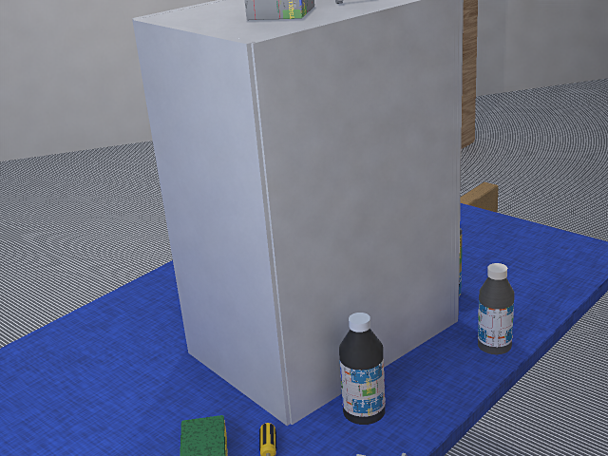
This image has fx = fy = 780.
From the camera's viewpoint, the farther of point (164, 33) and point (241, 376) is point (241, 376).
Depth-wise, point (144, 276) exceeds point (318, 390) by 16.6 in.
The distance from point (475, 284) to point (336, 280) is 17.4 in.
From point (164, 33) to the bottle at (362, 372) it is 21.0 in.
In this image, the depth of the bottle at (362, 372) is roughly 43.2 in.
